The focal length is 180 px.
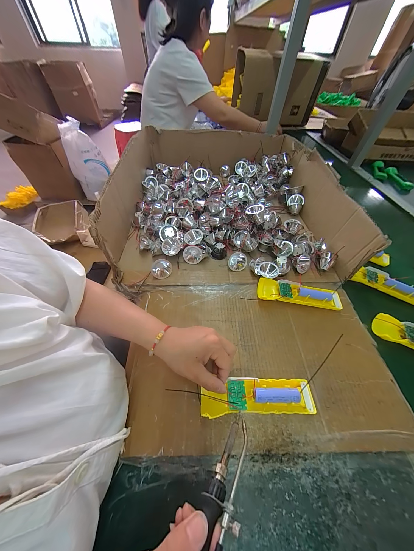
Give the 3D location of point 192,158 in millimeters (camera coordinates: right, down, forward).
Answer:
(-51, -400, 608)

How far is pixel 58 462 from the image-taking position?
0.145m

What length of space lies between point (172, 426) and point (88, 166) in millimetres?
1433

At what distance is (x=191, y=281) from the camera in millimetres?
386

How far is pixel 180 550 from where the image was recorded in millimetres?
134

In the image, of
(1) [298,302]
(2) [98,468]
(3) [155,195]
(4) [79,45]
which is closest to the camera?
(2) [98,468]

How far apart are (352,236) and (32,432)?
1.707 ft

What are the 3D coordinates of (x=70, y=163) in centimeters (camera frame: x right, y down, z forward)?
(-82.6, -67.8, 108.1)

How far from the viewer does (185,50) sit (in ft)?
1.644

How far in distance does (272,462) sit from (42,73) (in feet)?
6.884

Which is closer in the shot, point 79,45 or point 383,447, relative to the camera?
point 383,447

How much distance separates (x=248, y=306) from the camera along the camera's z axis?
1.192ft

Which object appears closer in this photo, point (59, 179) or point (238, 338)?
point (238, 338)

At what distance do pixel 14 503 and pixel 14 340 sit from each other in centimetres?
10.4

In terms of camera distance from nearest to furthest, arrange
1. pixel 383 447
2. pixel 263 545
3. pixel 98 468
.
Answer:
pixel 98 468 → pixel 263 545 → pixel 383 447

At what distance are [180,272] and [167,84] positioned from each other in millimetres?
706

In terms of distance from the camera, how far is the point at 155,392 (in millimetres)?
276

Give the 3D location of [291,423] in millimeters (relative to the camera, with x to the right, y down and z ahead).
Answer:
(119, 208, 251)

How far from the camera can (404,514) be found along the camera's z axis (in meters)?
0.200

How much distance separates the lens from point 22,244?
0.673ft

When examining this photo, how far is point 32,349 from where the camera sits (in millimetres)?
160

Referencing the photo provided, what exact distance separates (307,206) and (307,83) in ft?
2.480
